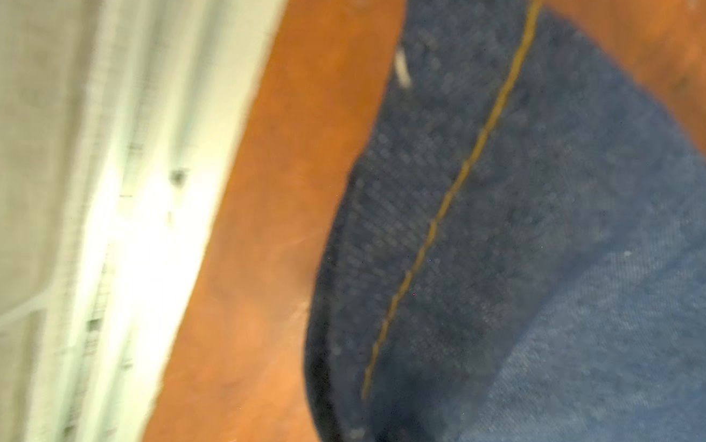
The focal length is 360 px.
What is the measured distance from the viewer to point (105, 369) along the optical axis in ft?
0.77

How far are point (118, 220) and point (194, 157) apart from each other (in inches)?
2.68

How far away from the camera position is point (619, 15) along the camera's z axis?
12.5cm

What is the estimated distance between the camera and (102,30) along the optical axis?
192mm

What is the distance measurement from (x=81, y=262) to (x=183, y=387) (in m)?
0.10

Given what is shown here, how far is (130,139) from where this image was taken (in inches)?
8.29

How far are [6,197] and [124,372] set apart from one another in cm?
10.5

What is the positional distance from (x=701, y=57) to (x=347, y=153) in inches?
5.45

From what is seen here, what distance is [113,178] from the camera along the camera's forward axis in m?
0.22

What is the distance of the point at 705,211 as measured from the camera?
0.13 metres

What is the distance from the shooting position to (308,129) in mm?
154

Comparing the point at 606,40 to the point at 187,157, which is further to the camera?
the point at 187,157

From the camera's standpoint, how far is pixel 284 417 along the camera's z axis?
19.1cm

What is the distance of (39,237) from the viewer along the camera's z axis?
208 mm

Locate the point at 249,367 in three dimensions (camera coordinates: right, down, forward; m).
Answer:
(-0.051, 0.070, 0.186)

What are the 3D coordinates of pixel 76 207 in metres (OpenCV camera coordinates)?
(-0.149, -0.006, 0.221)

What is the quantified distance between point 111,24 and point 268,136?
0.10 m

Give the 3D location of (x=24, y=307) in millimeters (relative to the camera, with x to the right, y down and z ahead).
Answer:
(-174, 45, 217)

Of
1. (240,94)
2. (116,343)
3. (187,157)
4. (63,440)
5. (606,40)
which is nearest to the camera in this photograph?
(606,40)

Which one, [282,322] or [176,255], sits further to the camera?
[176,255]

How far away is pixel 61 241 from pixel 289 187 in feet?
0.49

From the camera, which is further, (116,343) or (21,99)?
(116,343)

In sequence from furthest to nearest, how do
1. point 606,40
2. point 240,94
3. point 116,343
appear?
point 116,343 → point 240,94 → point 606,40
